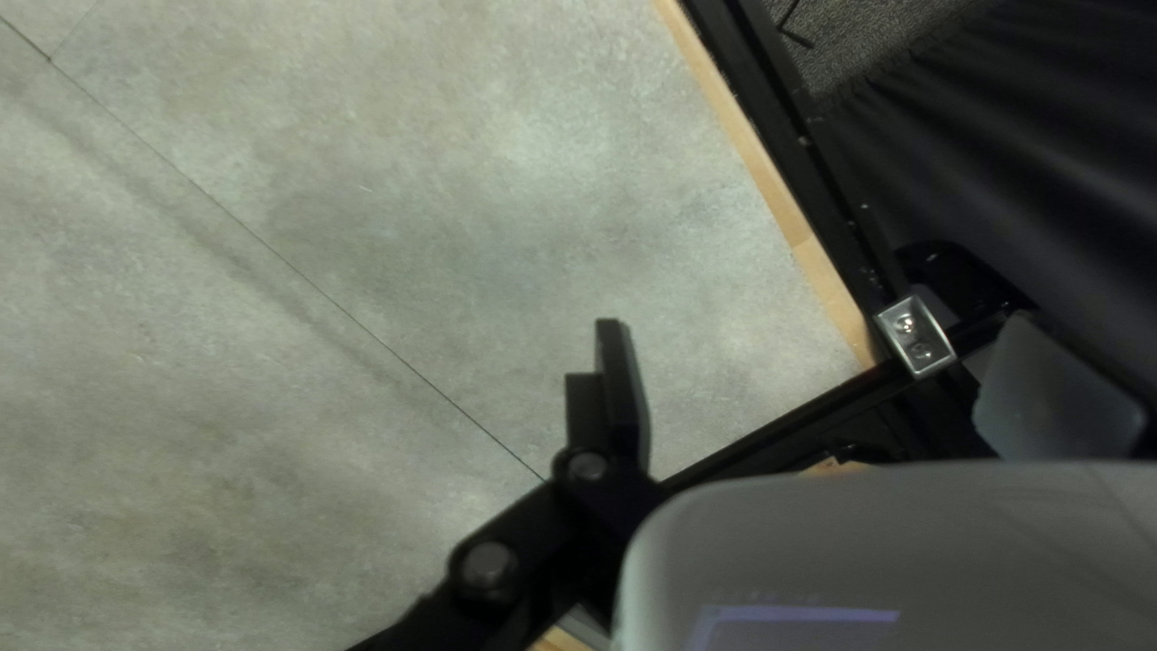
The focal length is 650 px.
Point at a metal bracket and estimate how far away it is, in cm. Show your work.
Position in the image: (906, 322)
Edge pixels: (893, 303), (938, 369)
Size in the image = √((938 - 893)² + (369 - 303)²) = 80 px
Real size ≈ 3.4 cm
Depth = focal length · real size / size in the image = 650 · 3.4 / 80 = 27.6 cm
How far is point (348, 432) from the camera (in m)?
0.31
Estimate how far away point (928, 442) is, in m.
0.27
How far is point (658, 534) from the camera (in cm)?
7.7
